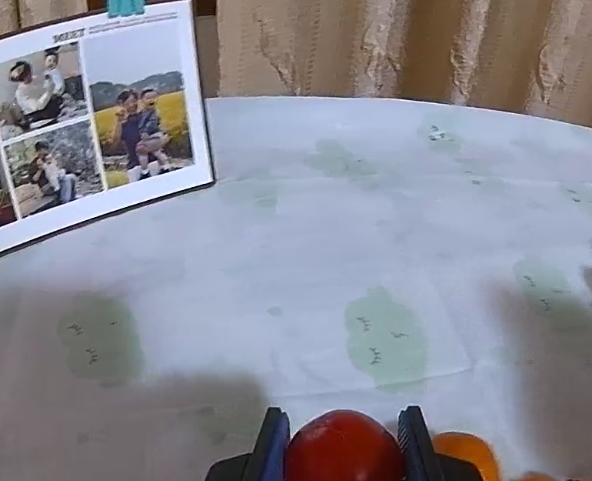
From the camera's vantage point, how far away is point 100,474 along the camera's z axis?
177 mm

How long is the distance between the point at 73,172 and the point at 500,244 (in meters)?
0.30

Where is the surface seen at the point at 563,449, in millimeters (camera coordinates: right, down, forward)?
(132, 101, 191)

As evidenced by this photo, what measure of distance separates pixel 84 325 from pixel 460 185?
0.30 meters

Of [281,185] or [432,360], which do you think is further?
[281,185]

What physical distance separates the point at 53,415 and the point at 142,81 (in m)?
0.22

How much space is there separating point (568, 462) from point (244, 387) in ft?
0.54

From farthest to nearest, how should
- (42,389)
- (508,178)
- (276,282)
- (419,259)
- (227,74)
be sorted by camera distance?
(227,74), (508,178), (419,259), (276,282), (42,389)

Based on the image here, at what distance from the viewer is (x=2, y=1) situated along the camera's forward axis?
446 mm

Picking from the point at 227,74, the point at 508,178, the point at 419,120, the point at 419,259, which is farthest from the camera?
the point at 227,74

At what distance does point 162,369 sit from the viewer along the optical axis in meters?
0.22

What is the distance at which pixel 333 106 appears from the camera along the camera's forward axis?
0.43 metres

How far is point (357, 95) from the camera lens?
62.0 cm

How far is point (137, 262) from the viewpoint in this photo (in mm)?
286

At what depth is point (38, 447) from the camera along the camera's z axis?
0.18 metres

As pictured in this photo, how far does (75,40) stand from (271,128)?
19.6 centimetres

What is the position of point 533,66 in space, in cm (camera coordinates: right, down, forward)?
(36.4, -28.7, 64.7)

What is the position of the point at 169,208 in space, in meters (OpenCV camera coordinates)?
(-0.091, -0.024, 0.332)

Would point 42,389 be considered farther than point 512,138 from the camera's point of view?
No

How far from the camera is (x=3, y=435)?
18.5 centimetres

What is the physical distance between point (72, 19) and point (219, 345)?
0.23 metres

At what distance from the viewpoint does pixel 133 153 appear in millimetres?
320

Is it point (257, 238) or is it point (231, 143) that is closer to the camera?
point (257, 238)
